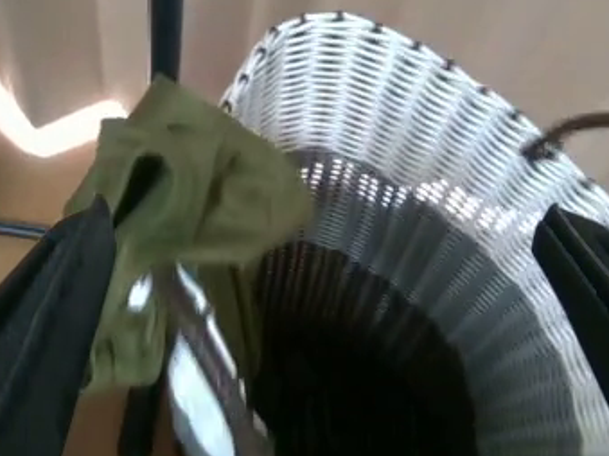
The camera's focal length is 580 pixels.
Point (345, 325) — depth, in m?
Around 0.689 meters.

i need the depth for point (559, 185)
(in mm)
Around 434 millimeters.

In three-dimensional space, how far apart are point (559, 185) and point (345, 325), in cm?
Around 32.5 centimeters.

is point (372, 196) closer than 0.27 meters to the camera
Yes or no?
No.

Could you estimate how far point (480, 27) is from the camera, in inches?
Around 29.3 inches.

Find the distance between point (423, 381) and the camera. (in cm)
Around 65.9 centimeters.

